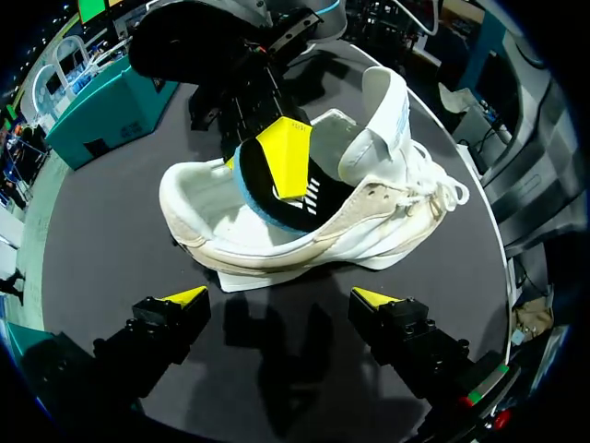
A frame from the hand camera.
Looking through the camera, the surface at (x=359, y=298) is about 3.6 inches away.
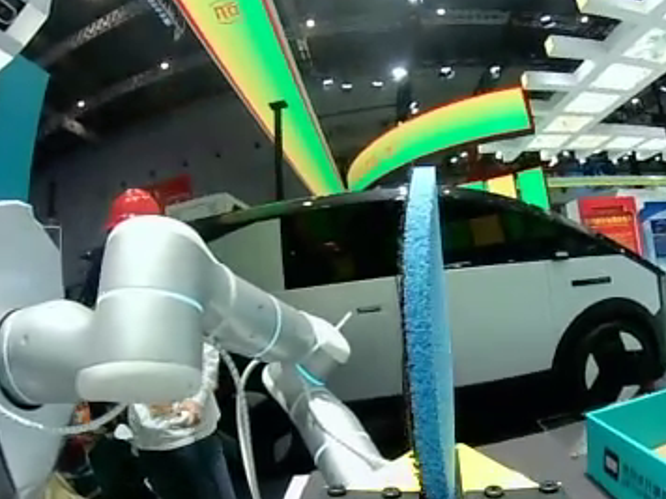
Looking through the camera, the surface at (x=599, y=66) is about 209.2 inches away.
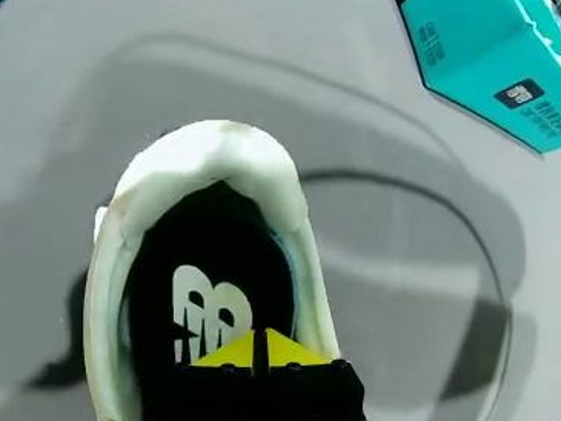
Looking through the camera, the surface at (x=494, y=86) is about 11.0 inches away.
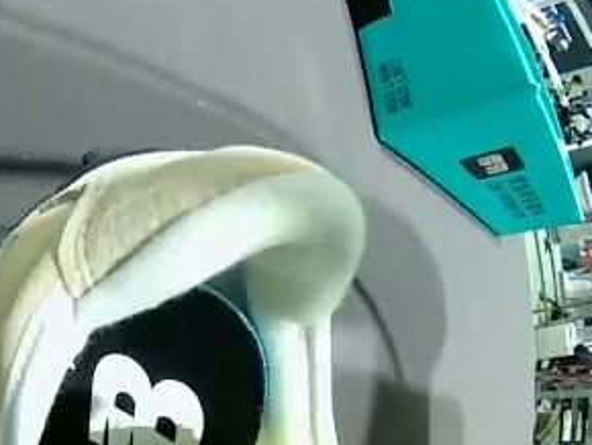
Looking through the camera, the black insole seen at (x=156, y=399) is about 3.8 inches away.
